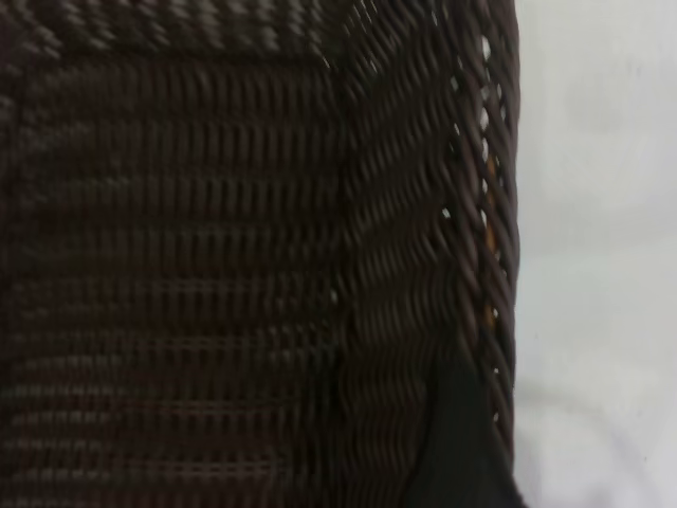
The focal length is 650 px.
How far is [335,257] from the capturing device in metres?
0.281

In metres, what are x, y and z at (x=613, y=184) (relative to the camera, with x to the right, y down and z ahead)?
(0.128, -0.037, 0.312)

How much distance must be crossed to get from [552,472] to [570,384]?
0.129 ft

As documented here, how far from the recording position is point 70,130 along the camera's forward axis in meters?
0.281

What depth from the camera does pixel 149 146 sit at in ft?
0.923

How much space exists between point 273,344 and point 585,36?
0.214 m

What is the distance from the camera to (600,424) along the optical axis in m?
0.290

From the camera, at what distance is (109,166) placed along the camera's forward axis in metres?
0.280

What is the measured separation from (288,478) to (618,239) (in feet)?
0.607

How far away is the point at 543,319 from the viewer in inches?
11.69

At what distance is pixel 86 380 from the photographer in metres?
0.266

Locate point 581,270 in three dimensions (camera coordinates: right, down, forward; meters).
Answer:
(0.109, 0.004, 0.303)

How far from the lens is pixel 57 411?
264mm

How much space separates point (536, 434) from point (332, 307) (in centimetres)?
10.8

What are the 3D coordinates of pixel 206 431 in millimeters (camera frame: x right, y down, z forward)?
(-57, 70, 266)

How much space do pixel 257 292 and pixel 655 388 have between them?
18.2cm

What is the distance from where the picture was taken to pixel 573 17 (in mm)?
322

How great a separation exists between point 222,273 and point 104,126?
3.25 inches
